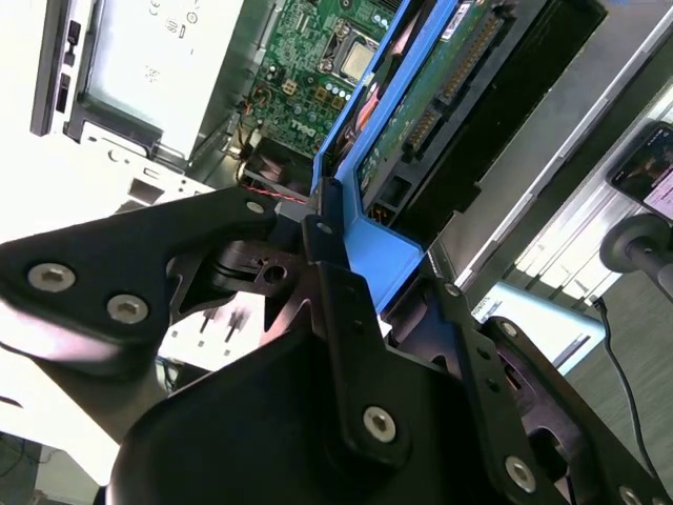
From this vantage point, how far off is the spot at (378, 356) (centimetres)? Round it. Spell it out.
Eight centimetres

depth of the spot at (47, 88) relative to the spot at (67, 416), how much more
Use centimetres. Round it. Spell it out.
Twenty centimetres

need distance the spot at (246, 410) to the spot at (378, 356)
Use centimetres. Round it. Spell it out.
Three centimetres

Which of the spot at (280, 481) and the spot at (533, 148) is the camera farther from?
The spot at (533, 148)

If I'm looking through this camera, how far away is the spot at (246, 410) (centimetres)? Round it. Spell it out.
Seven centimetres

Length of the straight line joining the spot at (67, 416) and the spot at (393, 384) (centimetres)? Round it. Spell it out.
Five centimetres

